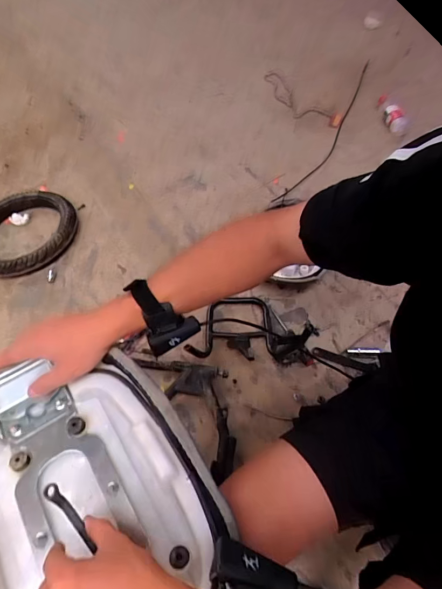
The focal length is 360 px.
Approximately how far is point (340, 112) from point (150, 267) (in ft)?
3.566

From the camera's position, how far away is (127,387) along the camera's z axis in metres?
0.446

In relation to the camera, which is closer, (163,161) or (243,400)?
(243,400)

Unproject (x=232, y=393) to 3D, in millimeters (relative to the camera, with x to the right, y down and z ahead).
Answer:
(27, 246, 916)

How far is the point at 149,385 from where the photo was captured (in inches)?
16.71

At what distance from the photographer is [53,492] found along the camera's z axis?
1.171ft

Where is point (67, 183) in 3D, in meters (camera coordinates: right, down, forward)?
(-0.626, -0.455, 1.463)

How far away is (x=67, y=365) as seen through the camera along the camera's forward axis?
420 mm

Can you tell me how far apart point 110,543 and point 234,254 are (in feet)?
0.958

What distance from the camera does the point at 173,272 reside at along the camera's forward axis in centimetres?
42.3

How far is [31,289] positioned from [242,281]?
0.930 metres

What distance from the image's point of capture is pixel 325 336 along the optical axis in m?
0.978

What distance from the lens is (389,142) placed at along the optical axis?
141.0 cm

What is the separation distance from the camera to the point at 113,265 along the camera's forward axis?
3.849ft

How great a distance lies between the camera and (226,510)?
1.246 feet

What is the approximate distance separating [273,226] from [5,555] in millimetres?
446

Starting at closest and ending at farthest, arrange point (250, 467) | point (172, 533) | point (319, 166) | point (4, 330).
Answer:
point (172, 533)
point (250, 467)
point (4, 330)
point (319, 166)

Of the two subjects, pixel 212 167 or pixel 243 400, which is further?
pixel 212 167

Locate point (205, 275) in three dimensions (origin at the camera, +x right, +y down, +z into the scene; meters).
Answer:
(-0.018, -0.022, 0.408)

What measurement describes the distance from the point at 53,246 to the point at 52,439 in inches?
34.34

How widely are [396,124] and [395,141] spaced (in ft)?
0.211

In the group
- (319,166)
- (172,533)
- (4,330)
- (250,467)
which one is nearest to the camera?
(172,533)
